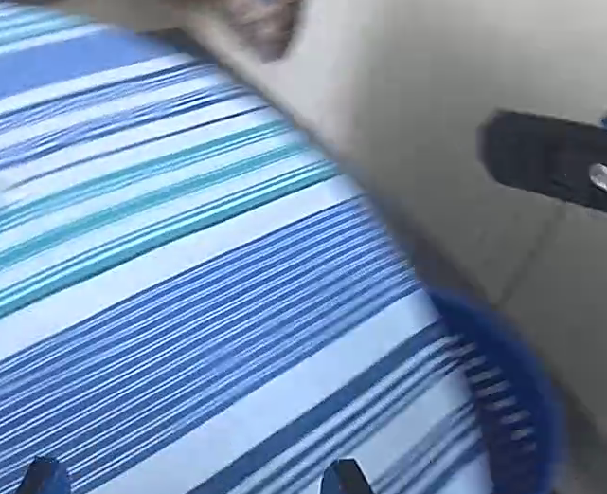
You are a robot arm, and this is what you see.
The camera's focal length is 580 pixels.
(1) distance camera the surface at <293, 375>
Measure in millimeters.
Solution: The depth is 183mm.
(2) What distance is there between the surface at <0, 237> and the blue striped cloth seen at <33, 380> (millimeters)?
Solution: 65mm
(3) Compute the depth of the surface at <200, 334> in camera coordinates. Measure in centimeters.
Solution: Roughly 18.5cm.
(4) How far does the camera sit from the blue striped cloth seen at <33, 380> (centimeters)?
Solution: That's 15.6cm.
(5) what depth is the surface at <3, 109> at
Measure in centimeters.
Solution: I'd say 25.2cm.
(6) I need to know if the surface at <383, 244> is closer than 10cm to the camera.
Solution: no
